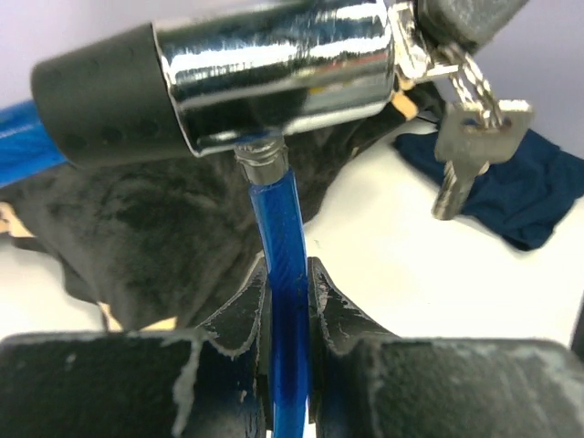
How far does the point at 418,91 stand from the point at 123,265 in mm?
514

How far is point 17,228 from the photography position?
0.431 m

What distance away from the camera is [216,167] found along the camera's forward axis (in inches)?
14.50

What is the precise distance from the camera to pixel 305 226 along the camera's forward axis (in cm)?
51.3

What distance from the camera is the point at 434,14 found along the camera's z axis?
0.228ft

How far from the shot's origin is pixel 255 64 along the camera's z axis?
0.187ft

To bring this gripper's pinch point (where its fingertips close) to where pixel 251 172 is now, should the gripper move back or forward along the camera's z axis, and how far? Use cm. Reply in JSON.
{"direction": "back", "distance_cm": 6.7}

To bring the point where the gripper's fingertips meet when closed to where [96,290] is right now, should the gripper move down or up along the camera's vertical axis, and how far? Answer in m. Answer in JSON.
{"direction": "down", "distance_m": 0.055}

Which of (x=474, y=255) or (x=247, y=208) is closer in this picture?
(x=247, y=208)

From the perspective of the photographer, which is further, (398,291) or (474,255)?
(474,255)

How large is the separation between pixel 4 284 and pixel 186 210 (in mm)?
304

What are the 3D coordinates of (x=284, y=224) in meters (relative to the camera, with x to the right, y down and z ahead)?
(-0.003, 0.002, 0.092)

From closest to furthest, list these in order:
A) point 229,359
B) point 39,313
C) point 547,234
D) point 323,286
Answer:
point 229,359
point 323,286
point 39,313
point 547,234

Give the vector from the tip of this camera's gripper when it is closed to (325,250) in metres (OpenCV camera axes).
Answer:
(0.040, 0.024, 0.336)

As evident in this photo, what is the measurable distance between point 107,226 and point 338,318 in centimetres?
31.2

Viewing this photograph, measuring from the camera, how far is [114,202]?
33.4 centimetres

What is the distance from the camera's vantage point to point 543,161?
1.746ft

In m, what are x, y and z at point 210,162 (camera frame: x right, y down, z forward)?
(-0.089, -0.057, 0.364)

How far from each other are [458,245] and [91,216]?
444mm

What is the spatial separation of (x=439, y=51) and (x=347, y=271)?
403 millimetres

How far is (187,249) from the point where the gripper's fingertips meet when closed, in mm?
233

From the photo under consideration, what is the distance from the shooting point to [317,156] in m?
0.454

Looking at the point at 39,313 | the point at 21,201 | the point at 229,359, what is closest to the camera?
the point at 229,359

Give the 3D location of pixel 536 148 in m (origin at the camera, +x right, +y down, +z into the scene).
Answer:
(0.378, -0.111, 0.558)

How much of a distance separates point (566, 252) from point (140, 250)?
52.9cm

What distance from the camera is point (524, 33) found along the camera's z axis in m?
0.563

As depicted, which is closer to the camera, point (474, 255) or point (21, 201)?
point (21, 201)
